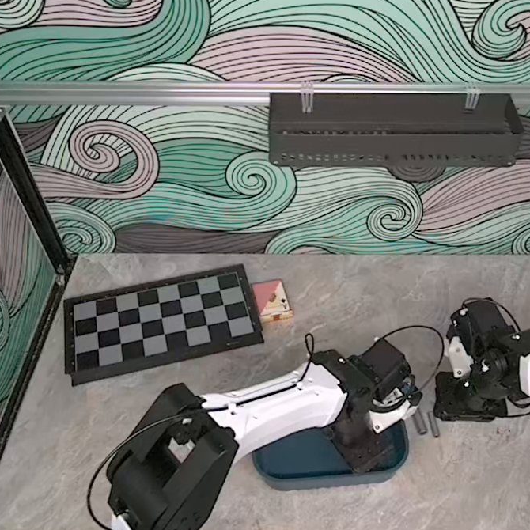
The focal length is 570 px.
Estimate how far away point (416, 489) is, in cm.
91.2
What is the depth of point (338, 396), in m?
0.64
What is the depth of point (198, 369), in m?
1.06
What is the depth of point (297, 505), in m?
0.89
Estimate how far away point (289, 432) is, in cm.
61.5
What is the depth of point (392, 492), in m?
0.91
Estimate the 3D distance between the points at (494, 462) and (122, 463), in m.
0.64
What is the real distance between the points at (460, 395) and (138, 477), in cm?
47.1
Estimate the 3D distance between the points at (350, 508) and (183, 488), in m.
0.45
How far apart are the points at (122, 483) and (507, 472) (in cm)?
64.2
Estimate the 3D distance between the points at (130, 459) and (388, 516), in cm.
48.5
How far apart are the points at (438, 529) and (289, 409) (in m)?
0.42
